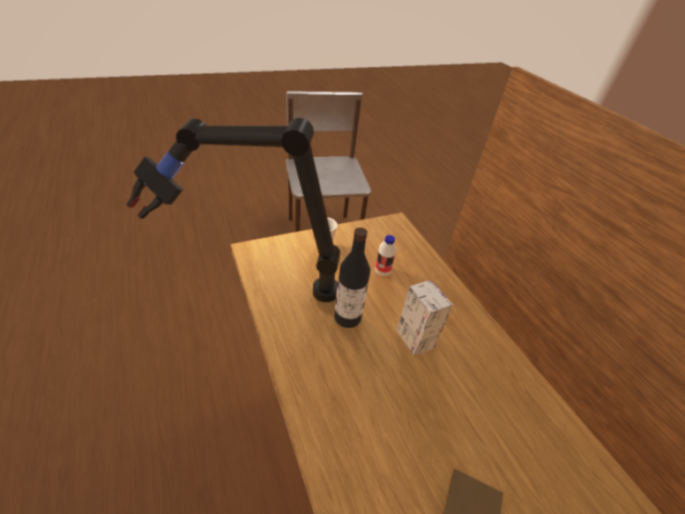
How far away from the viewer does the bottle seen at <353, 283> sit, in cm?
The bottle seen at <353, 283> sits about 93.2 centimeters away.

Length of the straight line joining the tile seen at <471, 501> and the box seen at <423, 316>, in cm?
It's about 37.4 centimeters.

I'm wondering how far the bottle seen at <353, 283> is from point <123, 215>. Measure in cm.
~218.9 centimeters

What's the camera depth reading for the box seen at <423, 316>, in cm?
Somewhere near 91.5 centimeters.

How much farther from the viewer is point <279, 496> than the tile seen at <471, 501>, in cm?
About 67.2 centimeters further away.

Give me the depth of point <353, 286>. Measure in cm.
About 94.0 centimeters from the camera.

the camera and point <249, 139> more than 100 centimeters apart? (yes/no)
No

